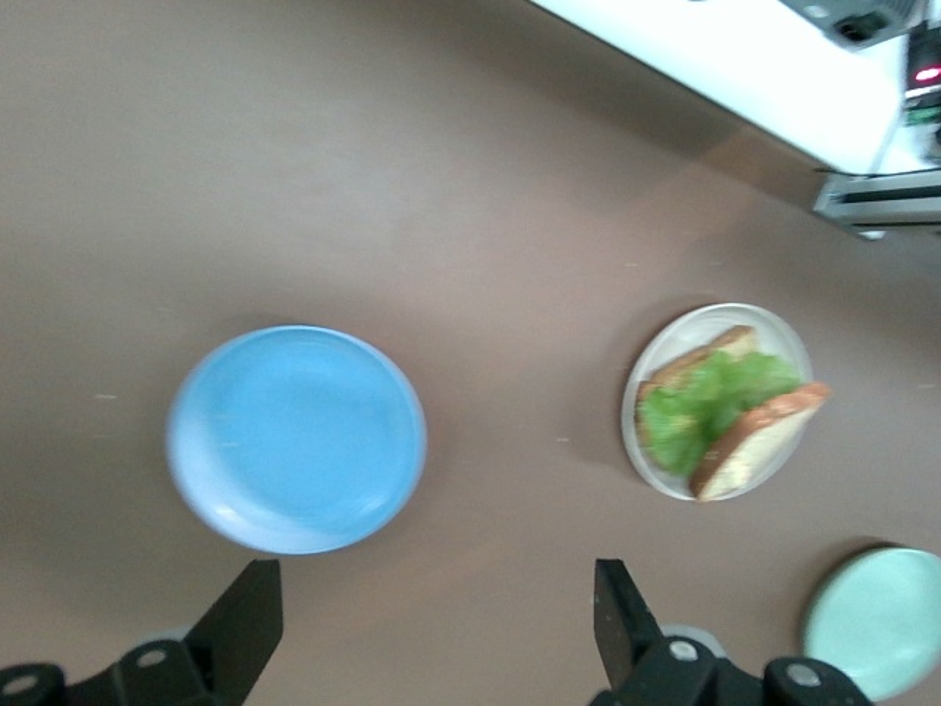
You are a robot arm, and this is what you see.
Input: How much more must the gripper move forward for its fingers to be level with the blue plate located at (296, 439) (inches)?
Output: Something like 12.5 in.
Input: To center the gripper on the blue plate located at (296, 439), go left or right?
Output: Left!
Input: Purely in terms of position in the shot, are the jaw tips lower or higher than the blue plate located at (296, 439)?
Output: In the shot, the jaw tips appear lower than the blue plate located at (296, 439).
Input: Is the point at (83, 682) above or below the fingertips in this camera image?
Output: The point at (83, 682) appears below the fingertips in the camera image.
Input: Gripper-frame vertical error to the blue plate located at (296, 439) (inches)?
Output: Shift 1.3 in down.
